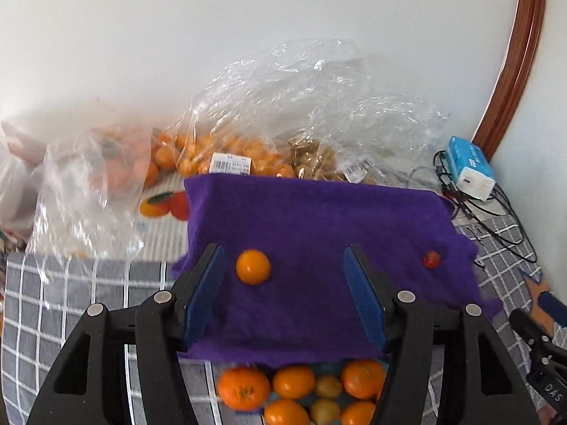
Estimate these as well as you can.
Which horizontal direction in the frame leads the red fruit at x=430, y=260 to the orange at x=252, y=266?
left
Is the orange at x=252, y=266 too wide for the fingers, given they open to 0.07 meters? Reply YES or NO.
NO
